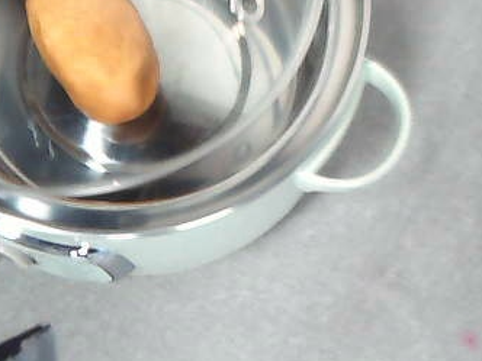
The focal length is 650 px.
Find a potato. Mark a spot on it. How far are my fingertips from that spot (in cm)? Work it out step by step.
Where the fingertips would meet: pixel (294, 342), depth ≈ 13.4 cm
Potato: pixel (90, 36), depth ≈ 32.3 cm
Ahead = object depth - fingertip depth = 32.3 - 13.4 = 18.9 cm
Right of the fingertips ≈ -10.0 cm
Down from the fingertips ≈ -11.5 cm
Straight-line distance = √(ahead² + right² + down²) = √(18.9² + (-10.0)² + (-11.5)²) = 24.3 cm
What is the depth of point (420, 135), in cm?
45.7
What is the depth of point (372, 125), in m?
0.454
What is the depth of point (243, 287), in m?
0.424
